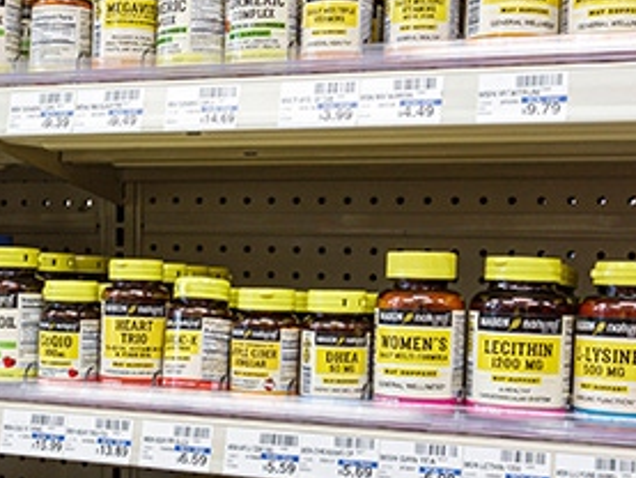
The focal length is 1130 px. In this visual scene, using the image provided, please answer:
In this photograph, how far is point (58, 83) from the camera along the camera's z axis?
4.05 ft

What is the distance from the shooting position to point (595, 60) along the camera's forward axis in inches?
44.1

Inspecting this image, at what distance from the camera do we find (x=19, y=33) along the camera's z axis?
132 centimetres

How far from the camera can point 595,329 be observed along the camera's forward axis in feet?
3.84

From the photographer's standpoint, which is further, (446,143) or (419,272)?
(446,143)

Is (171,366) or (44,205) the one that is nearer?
(171,366)

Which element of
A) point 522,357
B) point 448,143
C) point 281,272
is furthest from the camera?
point 281,272

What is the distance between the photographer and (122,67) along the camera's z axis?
1.24 metres

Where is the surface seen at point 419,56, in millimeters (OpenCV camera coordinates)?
(94, -177, 1163)

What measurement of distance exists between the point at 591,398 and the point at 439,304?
0.56 feet

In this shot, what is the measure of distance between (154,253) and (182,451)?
24.0 inches

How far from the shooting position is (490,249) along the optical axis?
1.64 metres

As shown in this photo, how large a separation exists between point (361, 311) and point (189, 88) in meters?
0.30

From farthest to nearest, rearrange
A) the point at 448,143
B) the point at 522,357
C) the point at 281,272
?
1. the point at 281,272
2. the point at 448,143
3. the point at 522,357

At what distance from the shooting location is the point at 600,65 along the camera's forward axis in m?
1.12

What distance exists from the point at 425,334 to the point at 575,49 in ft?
1.01

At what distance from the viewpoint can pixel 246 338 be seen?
1.26 metres

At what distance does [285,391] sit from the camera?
1264 mm

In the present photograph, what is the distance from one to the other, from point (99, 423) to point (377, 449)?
30 cm

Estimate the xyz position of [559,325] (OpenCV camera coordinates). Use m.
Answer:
(0.23, 0.09, 1.18)

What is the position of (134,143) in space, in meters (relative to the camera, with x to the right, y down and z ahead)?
(-0.23, -0.12, 1.45)

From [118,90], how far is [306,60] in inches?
8.0

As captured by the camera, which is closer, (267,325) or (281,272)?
(267,325)
